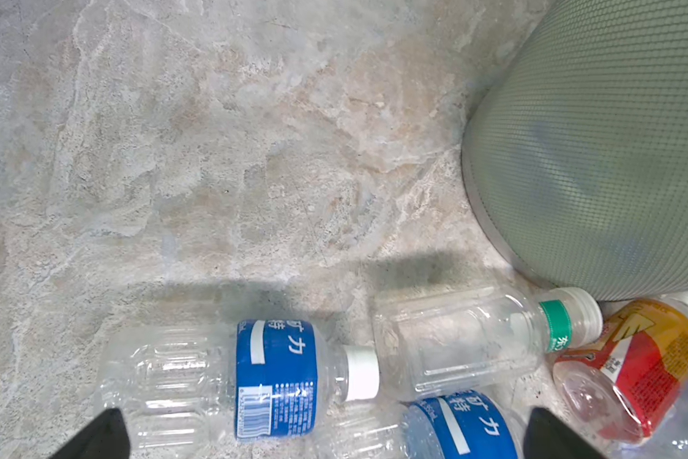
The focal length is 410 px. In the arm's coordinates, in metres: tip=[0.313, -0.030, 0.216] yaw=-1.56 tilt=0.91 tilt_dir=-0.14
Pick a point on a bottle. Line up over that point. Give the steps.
Bottle: at (622, 378)
Going straight down, the gripper lands at: (277, 399)
Error right in the image: about 0.230 m
Error up in the image: about 0.010 m
Image right, in the arm's axes = (cos(yaw), sin(yaw)) = (cos(-1.56), sin(-1.56)) = (0.011, -1.000)
Image up, in the arm's axes = (-sin(yaw), cos(yaw)) = (1.000, 0.011)
Move = error right * image right + error up * image up = 0.230 * (0.011, -1.000) + 0.010 * (1.000, 0.011) = (0.013, -0.230) m
Goal = tip + move = (0.313, -0.030) + (0.013, -0.230) = (0.326, -0.260) m
Distance to move = sqrt(0.013^2 + (-0.230)^2) = 0.230 m
Lined up before the move (within 0.02 m)? 0.230 >= 0.02, so no
